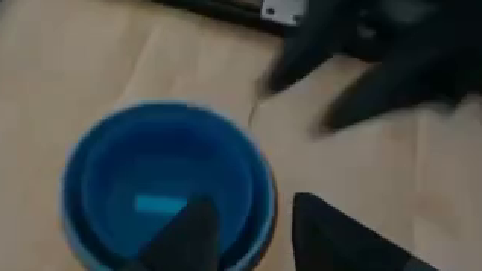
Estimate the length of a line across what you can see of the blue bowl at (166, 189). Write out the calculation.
Real span ≈ 15.4 cm
Opposite edges: (63, 182), (276, 203)
Apparent span = sqrt((276 - 63)^2 + (203 - 182)^2) = 214 px
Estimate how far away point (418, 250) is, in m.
0.441
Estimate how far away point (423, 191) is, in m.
0.475
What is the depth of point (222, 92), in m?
0.510
